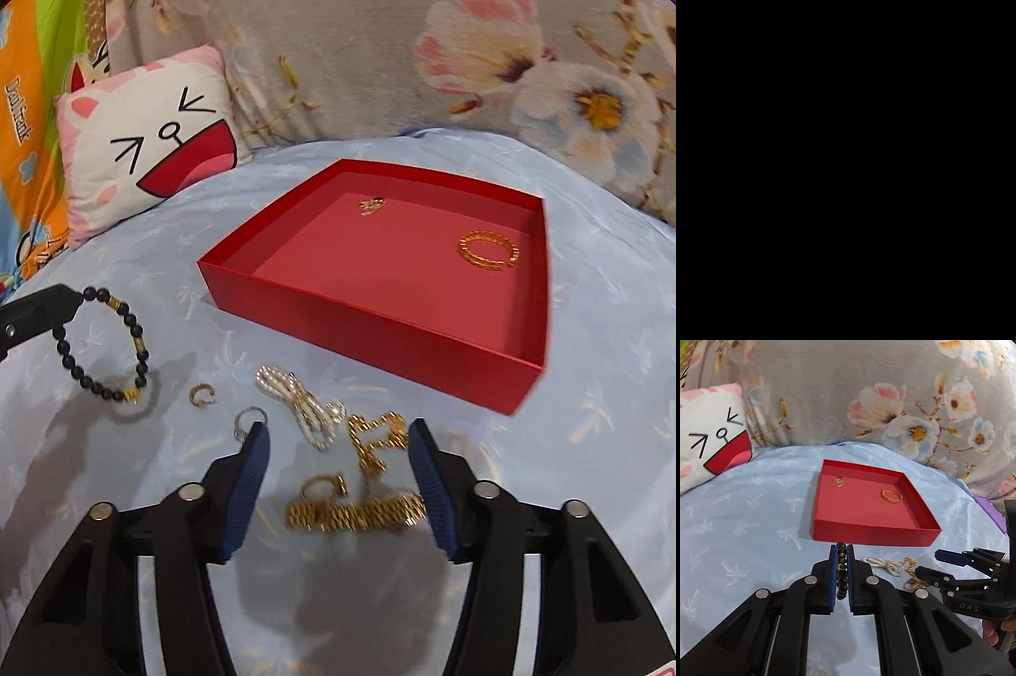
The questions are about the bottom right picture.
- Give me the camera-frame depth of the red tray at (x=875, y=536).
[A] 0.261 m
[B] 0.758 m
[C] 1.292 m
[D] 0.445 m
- A
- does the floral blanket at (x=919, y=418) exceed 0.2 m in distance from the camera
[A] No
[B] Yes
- B
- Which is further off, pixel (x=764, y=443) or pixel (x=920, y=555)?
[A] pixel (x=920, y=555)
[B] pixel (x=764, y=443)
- B
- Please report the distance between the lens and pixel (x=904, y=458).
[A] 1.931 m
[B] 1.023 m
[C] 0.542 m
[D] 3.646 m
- C
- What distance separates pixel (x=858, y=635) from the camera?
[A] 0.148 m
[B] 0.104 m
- A
